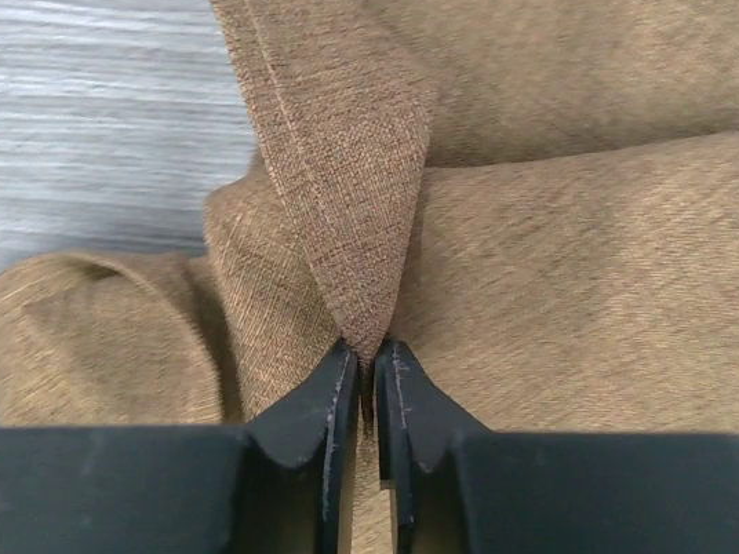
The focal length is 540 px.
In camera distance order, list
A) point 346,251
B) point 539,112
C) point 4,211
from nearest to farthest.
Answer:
point 346,251 < point 539,112 < point 4,211

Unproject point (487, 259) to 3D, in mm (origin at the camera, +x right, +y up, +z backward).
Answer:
(30, 4, -137)

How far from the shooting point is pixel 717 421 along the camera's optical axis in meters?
0.14

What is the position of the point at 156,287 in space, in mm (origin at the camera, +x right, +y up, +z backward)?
(-57, -3, -144)

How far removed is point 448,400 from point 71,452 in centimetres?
7.3

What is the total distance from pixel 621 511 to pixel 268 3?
0.472ft

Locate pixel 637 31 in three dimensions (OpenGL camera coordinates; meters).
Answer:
(0.075, 0.069, -0.150)

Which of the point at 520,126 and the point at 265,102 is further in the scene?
the point at 520,126

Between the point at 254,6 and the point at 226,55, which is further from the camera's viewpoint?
the point at 226,55

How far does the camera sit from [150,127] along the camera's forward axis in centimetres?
17.5

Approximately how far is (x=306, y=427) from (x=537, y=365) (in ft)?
0.26

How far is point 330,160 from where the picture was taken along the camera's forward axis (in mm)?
132

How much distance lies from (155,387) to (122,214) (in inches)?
2.70

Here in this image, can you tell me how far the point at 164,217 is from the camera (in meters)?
0.18

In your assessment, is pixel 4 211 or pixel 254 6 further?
pixel 4 211

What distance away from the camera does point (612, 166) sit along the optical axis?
0.13 meters

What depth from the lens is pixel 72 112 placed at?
6.98 inches

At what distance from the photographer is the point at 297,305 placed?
0.462 ft

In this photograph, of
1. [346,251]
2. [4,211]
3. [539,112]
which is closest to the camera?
[346,251]

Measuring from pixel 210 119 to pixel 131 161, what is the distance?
3.1cm

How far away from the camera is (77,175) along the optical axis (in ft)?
0.59

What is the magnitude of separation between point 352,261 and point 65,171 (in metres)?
0.11

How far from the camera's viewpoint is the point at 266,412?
0.304 feet
